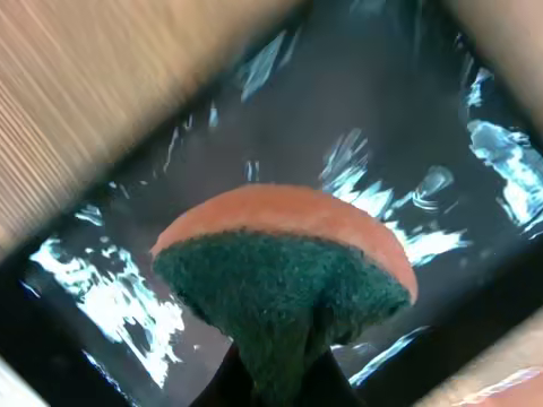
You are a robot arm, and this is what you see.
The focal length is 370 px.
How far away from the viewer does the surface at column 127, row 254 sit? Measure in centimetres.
~21.0cm
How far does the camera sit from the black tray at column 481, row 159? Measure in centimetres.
~20.0cm
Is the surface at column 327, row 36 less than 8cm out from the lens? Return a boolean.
false
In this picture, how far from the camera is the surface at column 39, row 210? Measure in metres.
~0.212m
